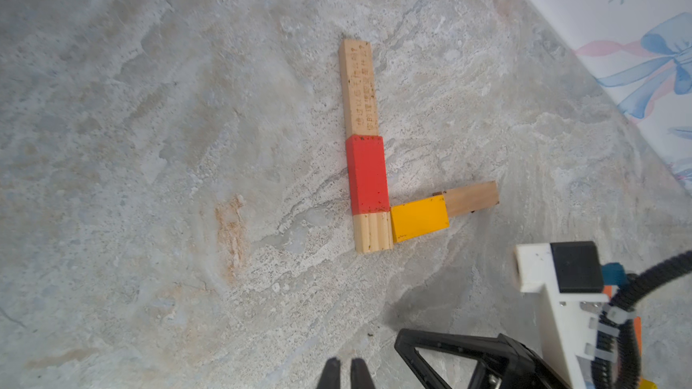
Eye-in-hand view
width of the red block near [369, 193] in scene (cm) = 3.1
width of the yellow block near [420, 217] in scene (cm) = 2.8
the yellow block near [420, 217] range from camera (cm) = 23.9
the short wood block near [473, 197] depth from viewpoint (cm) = 26.9
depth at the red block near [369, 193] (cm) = 21.9
